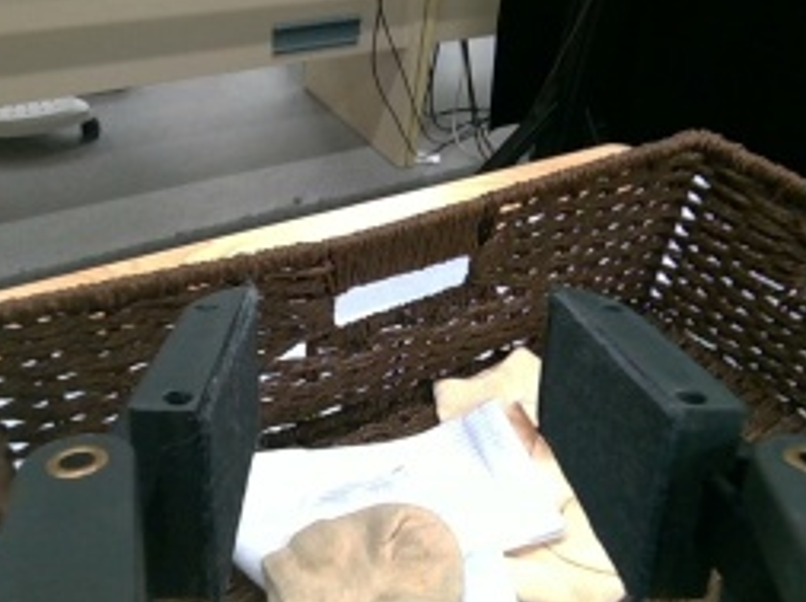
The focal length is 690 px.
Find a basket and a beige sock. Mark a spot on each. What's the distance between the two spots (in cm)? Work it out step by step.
Basket: at (676, 227), depth ≈ 39.5 cm
Beige sock: at (364, 574), depth ≈ 24.7 cm
Offset across the image ≈ 23.4 cm
Depth offset = 39.5 − 24.7 = 14.8 cm
Distance = √(offset across the image² + depth offset²) = √(23.4² + 14.8²) = 27.7 cm
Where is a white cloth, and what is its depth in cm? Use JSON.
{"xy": [457, 469], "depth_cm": 31.7}
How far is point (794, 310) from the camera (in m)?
0.347
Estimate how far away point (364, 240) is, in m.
0.297
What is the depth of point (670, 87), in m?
1.414
